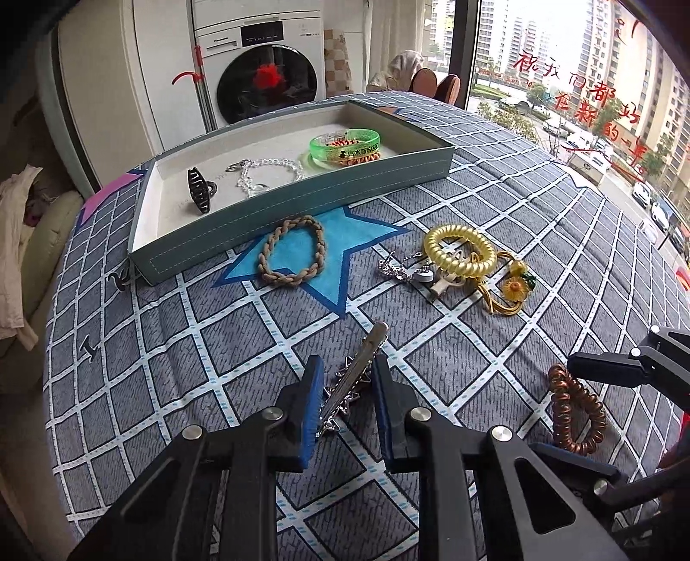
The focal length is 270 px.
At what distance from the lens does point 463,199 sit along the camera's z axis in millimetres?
218

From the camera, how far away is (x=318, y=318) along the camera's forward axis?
147 mm

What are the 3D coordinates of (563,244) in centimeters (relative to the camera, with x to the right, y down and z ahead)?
(20.4, -4.8, 18.9)

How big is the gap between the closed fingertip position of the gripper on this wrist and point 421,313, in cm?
5.2

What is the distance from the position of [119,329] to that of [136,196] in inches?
8.76

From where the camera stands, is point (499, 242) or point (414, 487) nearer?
point (414, 487)

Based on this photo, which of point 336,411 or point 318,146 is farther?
point 318,146

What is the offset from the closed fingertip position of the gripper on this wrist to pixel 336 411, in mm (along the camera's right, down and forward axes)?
(-5, 19, -15)

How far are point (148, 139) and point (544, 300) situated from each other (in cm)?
113.6

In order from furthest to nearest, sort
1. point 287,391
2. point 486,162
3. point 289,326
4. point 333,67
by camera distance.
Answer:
1. point 333,67
2. point 486,162
3. point 289,326
4. point 287,391

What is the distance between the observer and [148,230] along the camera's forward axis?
179 mm

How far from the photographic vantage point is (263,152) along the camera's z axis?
275 mm

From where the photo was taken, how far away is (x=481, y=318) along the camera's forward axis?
0.476ft

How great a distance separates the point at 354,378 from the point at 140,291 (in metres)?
0.171

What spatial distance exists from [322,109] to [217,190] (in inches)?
8.14

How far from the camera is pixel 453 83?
75.7 centimetres

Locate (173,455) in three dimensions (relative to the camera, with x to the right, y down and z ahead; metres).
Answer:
(-0.049, 0.045, 0.052)

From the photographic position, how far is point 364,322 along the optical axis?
0.146m

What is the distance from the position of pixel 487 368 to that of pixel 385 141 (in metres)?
0.281

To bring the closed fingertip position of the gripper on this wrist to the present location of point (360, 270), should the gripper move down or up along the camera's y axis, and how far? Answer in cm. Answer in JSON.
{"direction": "up", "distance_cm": 5.0}

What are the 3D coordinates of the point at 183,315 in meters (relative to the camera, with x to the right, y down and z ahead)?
(-0.105, 0.013, 0.147)

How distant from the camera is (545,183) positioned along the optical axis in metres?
0.263

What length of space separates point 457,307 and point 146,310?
20.9 centimetres

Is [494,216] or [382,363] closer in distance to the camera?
[382,363]

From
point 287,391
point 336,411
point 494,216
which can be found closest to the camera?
point 287,391

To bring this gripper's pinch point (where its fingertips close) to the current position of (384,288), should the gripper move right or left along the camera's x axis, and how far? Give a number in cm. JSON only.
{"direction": "right", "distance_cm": 2.2}

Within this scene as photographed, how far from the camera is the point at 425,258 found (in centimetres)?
17.4
